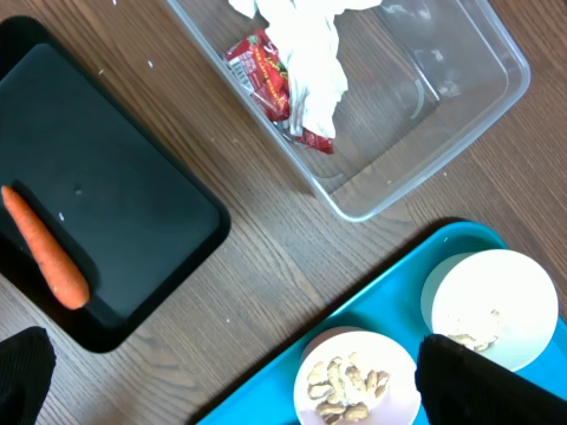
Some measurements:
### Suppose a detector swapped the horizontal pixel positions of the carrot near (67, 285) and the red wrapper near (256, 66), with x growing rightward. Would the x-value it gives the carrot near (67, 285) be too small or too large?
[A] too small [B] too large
[B] too large

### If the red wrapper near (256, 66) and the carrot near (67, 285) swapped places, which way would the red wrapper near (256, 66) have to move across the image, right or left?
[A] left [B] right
[A] left

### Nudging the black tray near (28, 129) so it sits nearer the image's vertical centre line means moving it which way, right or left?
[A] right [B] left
[A] right

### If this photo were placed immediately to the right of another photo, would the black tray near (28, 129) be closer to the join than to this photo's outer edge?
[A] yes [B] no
[A] yes

